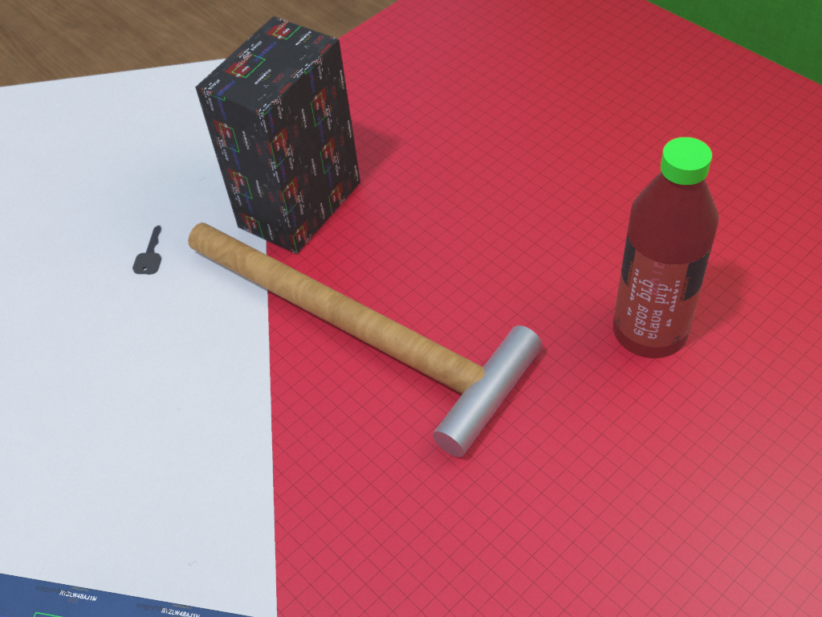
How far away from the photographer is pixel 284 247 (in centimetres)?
83.8

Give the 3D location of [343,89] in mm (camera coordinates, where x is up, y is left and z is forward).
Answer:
(177, 55, 795)

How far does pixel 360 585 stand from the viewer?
65.4cm

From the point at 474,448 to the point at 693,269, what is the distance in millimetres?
199

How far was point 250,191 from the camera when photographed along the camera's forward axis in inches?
31.62

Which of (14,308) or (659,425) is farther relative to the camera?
(14,308)

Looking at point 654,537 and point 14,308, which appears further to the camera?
point 14,308

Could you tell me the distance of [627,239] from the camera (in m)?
0.685

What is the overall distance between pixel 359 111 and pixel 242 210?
18.1cm

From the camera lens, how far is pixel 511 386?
72.3cm

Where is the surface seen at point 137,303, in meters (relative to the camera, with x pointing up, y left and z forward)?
(0.004, 0.227, 0.815)

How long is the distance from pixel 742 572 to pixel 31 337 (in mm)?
571

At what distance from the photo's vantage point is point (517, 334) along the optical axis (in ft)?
2.419

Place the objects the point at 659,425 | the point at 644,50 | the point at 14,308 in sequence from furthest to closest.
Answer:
the point at 644,50 > the point at 14,308 > the point at 659,425

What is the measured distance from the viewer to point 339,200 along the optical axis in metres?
0.863

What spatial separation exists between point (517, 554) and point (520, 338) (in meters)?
0.162

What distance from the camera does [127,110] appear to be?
96.8cm
